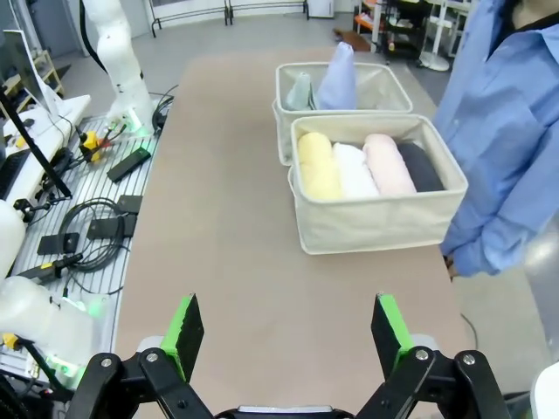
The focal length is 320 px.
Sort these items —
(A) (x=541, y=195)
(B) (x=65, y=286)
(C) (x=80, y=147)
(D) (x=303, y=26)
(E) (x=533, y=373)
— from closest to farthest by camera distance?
(A) (x=541, y=195), (B) (x=65, y=286), (C) (x=80, y=147), (E) (x=533, y=373), (D) (x=303, y=26)

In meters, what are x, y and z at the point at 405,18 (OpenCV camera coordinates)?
(1.237, -1.948, 2.533)

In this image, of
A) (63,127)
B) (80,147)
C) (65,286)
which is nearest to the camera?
(65,286)

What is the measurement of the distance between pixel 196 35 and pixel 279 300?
385.6 cm

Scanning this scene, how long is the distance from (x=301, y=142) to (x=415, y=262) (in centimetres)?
31.1

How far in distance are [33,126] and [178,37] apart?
9.940 ft

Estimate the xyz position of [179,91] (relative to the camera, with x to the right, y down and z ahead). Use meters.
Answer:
(-0.322, -0.400, 0.928)

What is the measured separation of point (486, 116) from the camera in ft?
1.677

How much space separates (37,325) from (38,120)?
109.4 cm

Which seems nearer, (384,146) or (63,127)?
(384,146)

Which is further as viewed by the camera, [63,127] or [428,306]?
[63,127]

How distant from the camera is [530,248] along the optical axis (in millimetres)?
1525

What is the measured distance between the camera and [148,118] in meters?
1.021

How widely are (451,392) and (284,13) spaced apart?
4.593 metres

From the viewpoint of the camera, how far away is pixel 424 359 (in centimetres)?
8.7

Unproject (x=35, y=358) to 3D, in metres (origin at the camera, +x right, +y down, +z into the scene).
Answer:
(-0.508, 0.295, 0.468)

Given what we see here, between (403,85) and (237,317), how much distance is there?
8.801 ft

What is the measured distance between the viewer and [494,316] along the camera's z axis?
51.83 inches

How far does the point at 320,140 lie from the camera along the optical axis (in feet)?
1.975

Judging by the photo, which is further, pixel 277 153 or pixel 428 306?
pixel 277 153

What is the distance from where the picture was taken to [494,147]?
505 millimetres

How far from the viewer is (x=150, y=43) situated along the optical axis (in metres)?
3.398

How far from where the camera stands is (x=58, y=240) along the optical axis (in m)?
0.740
